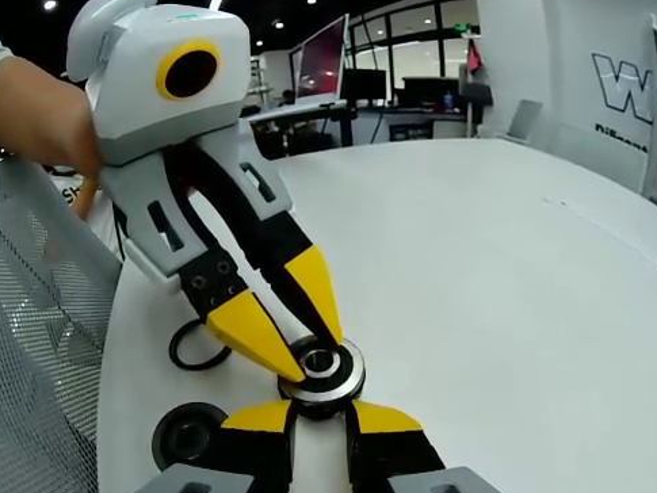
Compute the norm of the vector from point <427, 314> to point <190, 428>. Report lengths in inches. A rough figure will do.
Answer:
Around 6 in.
hey which is further back, point <94, 305> or the small metal wheel near <321, 374>
Answer:
Point <94, 305> is more distant.
Of the two, point <427, 314> and point <190, 428>, which one is farther back?
Answer:
I'd go with point <427, 314>.
